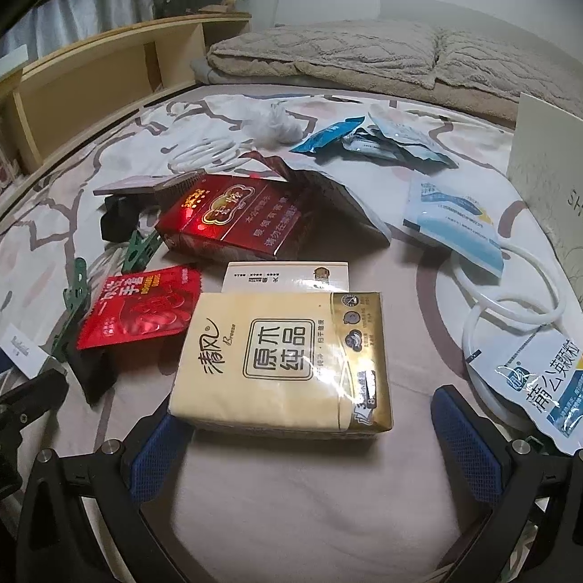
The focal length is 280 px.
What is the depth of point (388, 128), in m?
0.230
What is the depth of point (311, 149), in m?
0.243
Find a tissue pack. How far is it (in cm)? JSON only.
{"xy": [283, 359], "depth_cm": 8.6}
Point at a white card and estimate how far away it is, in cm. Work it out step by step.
Location: (287, 276)
Edge pixels: (224, 276), (348, 276)
Size in the image = 348 - 224 = 124 px
Actual size ~ 5.4 cm
Distance = focal length * actual size / size in the image = 280 * 5.4 / 124 = 12.2 cm
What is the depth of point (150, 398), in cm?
10.2
